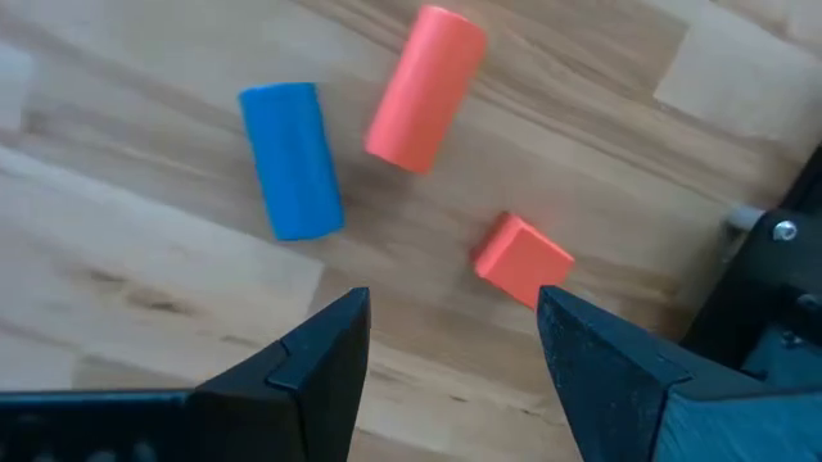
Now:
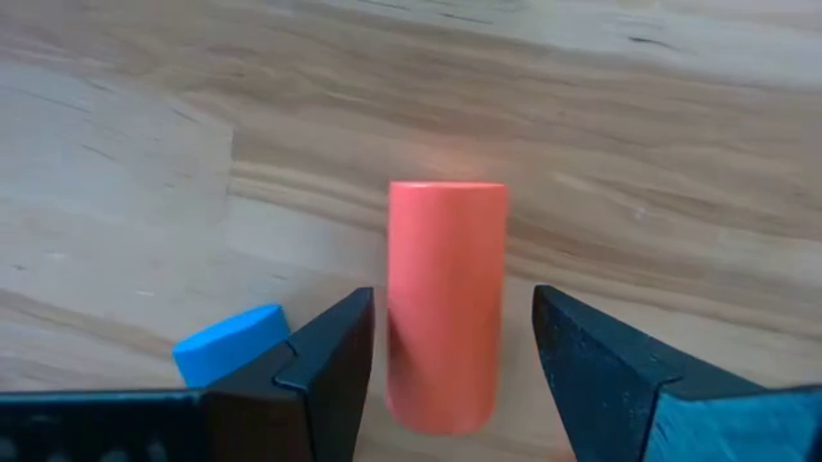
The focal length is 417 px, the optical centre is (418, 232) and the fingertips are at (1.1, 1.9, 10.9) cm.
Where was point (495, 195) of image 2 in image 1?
[477, 33]
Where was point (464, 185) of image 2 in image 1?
[463, 18]
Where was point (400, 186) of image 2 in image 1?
[427, 8]
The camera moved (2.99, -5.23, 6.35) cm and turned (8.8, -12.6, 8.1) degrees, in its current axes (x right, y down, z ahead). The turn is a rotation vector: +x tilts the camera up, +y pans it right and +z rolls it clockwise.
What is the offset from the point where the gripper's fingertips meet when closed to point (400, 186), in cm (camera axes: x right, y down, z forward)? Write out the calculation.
Same point in image 1: (427, 8)
Lens distortion: small
Corrected for the turn = (427, 8) rotated by (-8.8, 12.6, -8.1) degrees = (490, 76)
Parallax in y = 76 - 186 = -110 px
Pixels from centre = 76 - 232 = -156 px
Depth = (focal length * move down - pixels from centre * move ahead) / parallax = (417 * (-5.23) - (-156) * 6.35) / (-110) = (-2180.91 - (-990.6)) / (-110) = -1190.31 / (-110) = 10.8 cm
Right of the camera = (x - centre x) * depth / focal length = (400 - 418) * 10.8 / 417 = -0.5 cm
Down from the camera = (y - centre y) * depth / focal length = (186 - 232) * 10.8 / 417 = -1.2 cm
From the fingertips = (right, down, depth) - fingertips = (-0.5, -1.2, 10.8) - (1.1, 1.9, 10.9) = (-1.6, -3.1, -0.1) cm
Between the fingers? no
